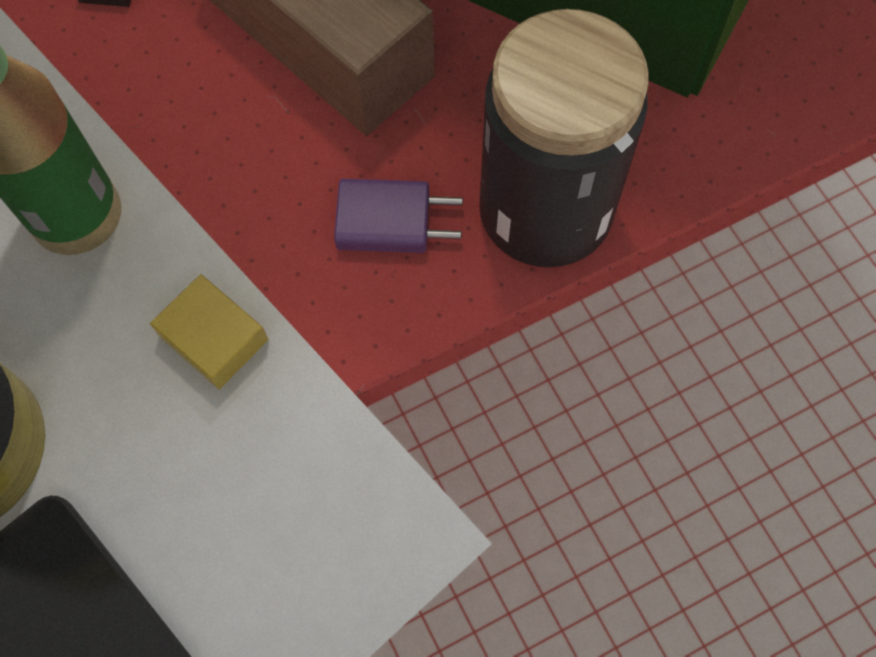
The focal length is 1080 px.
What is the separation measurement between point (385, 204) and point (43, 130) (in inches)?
6.57

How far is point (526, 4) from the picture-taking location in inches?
23.07

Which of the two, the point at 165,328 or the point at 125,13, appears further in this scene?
the point at 125,13

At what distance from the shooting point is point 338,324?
54.3 centimetres

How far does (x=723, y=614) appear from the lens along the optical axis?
45.75 inches

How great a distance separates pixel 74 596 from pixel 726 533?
859 millimetres

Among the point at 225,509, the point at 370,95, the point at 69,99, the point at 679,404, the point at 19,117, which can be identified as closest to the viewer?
the point at 19,117

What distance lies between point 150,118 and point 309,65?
94 millimetres

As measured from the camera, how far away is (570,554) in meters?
1.186

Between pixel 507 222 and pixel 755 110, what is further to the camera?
pixel 755 110

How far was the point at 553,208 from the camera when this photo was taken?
1.591 ft

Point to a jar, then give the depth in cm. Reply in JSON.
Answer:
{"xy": [560, 135], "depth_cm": 43.5}

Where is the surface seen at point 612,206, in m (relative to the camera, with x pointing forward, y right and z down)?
(0.511, 0.082, -0.057)

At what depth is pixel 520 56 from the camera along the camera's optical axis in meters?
0.447

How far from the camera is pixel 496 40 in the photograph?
60.1 centimetres

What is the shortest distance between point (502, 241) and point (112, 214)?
0.199 metres

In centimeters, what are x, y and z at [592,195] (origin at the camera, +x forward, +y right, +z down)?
(47.8, 6.8, -5.9)

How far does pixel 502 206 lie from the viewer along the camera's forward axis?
507mm
